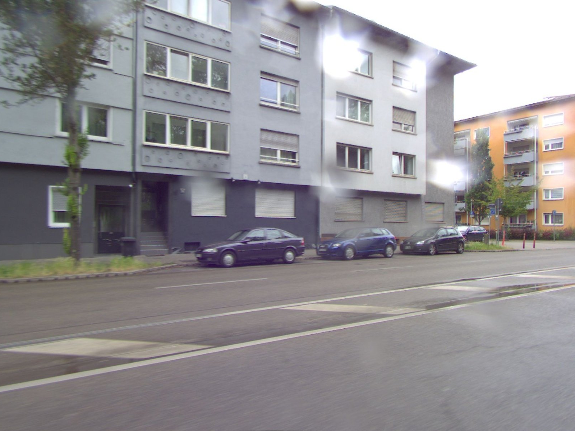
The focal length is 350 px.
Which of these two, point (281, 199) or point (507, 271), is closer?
point (507, 271)

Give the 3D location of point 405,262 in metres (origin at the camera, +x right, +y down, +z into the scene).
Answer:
(4.23, 1.62, 12.88)

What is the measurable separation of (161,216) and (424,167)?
18.9 meters

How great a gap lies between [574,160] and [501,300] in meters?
44.4

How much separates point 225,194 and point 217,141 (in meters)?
2.77

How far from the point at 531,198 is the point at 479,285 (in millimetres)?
42722

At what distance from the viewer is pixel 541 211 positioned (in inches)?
1703

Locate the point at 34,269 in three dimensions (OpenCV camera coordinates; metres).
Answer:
(-7.11, 1.47, 9.67)

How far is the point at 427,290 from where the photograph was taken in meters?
7.56

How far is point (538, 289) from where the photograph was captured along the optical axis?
309 inches

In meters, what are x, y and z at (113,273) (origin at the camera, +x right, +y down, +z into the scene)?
(-5.12, 1.63, 10.20)

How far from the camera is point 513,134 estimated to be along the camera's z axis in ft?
144

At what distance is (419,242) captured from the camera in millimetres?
18782

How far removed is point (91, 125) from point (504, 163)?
157ft

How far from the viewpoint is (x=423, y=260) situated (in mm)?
13060

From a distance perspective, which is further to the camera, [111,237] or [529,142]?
[529,142]

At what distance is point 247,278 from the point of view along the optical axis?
8.81 metres

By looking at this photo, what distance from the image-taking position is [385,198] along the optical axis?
24.2 metres

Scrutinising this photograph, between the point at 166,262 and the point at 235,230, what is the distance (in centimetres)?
555

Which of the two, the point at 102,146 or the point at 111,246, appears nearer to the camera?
the point at 102,146

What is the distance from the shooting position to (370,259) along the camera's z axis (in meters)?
14.3

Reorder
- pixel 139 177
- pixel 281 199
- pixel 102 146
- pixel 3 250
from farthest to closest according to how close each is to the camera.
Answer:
pixel 281 199 > pixel 139 177 > pixel 102 146 > pixel 3 250

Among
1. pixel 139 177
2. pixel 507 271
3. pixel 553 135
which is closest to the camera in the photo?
pixel 507 271
